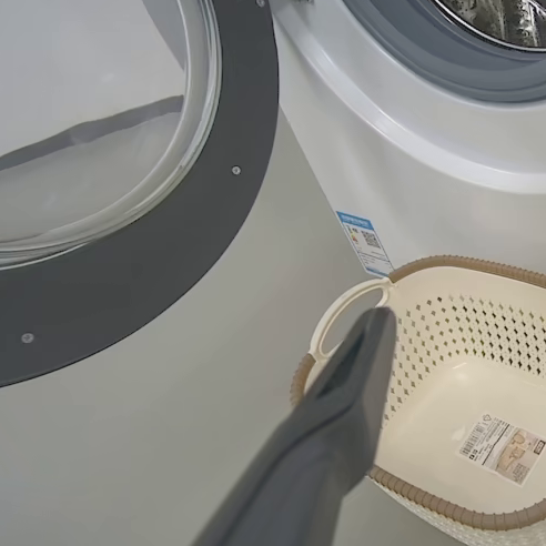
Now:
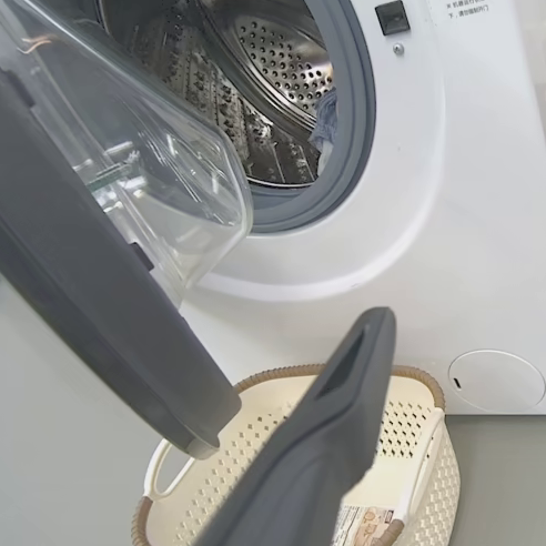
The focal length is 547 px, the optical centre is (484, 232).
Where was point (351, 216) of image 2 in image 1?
out of view
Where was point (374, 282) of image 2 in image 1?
out of view
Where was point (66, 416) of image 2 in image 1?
[254, 232]
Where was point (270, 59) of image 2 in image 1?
out of view
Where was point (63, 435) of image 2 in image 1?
[249, 249]
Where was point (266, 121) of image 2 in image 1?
out of view
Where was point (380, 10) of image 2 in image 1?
out of view
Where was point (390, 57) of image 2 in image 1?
out of view
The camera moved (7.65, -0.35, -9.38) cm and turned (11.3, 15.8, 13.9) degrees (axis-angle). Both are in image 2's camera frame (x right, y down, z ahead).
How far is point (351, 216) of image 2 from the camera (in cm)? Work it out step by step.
In image 1: out of view, so can't triangulate
Estimated depth ≈ 50.9 cm
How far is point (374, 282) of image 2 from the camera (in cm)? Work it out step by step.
In image 1: out of view, so can't triangulate
Estimated depth ≈ 52.5 cm
